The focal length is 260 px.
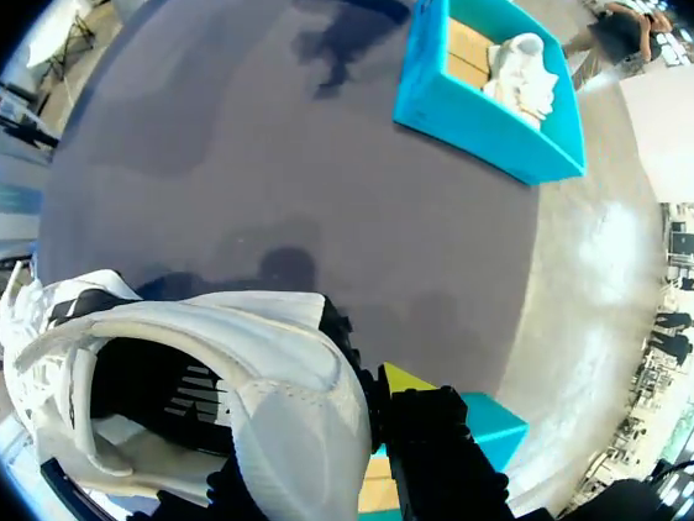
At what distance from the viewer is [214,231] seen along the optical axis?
0.306 metres

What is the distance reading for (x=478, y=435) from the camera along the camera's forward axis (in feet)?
0.860

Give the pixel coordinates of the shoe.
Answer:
(195,387)

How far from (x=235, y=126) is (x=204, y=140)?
47 millimetres

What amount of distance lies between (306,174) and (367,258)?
13.8cm

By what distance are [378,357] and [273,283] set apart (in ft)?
0.600

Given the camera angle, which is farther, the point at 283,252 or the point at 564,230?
the point at 564,230

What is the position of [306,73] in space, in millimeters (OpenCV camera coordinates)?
(-63, -279, 311)

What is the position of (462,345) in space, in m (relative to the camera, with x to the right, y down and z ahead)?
(0.193, 0.142, 0.389)

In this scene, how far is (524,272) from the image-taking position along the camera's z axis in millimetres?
411

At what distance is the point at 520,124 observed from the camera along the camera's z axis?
0.774ft

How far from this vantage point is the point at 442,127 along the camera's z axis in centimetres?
31.8

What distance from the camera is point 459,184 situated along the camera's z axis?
1.211ft

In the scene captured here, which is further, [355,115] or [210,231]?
[355,115]

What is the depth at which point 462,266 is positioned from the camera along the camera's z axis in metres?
0.379

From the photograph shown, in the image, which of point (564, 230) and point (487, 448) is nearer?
point (487, 448)

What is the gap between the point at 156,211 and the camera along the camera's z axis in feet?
0.936

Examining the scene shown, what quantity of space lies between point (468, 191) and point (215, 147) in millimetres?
382
